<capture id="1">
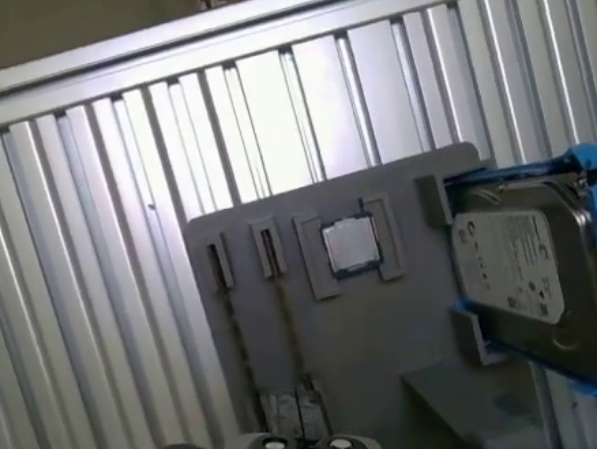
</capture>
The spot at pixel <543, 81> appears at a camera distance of 39.1 cm.
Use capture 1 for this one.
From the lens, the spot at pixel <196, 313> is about 36.8 cm away.
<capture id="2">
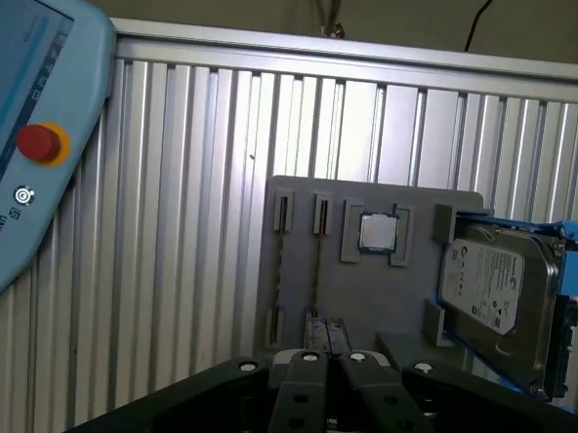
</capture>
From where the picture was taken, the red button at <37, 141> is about 31.5 cm away.
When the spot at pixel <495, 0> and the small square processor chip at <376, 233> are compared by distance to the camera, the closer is the small square processor chip at <376, 233>.
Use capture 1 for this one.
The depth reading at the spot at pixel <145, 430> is 36.3 cm.
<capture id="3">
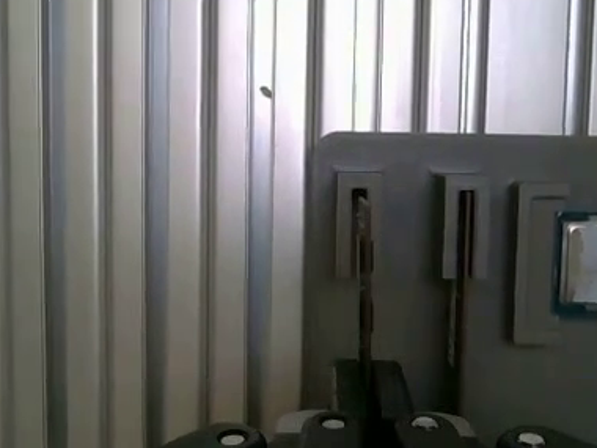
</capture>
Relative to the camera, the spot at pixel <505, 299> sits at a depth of 22.6 cm.
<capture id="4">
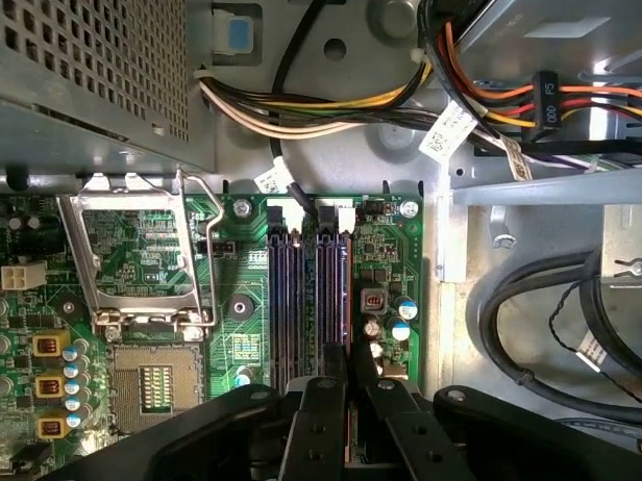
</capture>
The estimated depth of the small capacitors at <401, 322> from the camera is 17.6 cm.
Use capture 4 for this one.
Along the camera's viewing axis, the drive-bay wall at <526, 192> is 12.0 cm out.
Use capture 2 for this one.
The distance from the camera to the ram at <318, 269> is 36.2 cm.
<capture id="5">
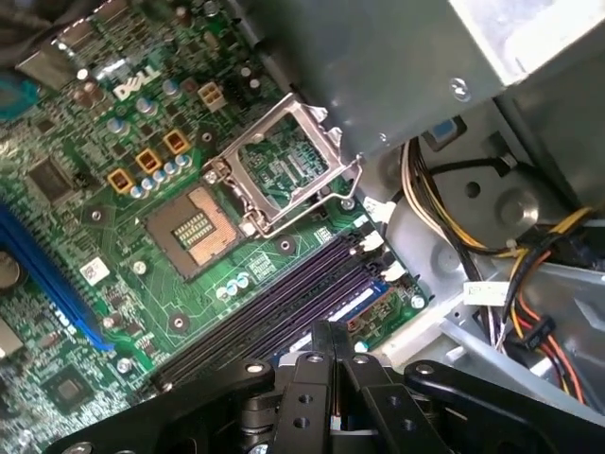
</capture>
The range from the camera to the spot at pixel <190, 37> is 20.5 cm.
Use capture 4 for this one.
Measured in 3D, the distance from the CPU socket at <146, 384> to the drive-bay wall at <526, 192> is 17.1 cm.
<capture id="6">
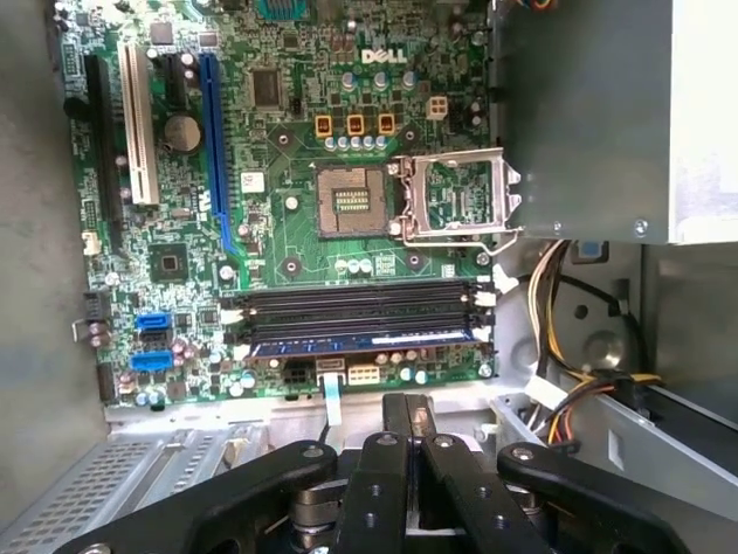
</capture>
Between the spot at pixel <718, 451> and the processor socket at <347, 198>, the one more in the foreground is the spot at pixel <718, 451>.
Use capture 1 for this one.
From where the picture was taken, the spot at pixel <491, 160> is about 38.6 cm away.
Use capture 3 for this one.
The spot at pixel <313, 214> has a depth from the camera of 23.1 cm.
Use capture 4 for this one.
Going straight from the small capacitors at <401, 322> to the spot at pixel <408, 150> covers 7.8 cm.
